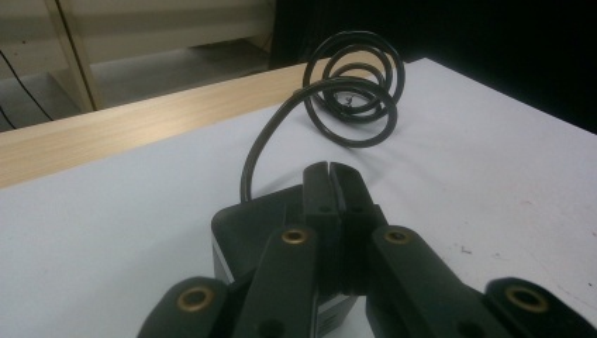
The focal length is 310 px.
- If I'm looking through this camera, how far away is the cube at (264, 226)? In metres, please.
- That's 0.139 m.
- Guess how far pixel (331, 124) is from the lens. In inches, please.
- Looks like 12.3 in.
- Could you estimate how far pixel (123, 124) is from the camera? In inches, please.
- It's 11.8 in away.
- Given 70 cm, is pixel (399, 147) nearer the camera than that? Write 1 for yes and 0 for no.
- 1
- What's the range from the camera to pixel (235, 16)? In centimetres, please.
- The depth is 150.3 cm.
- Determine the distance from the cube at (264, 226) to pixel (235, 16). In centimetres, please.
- Straight line: 160.0 cm.
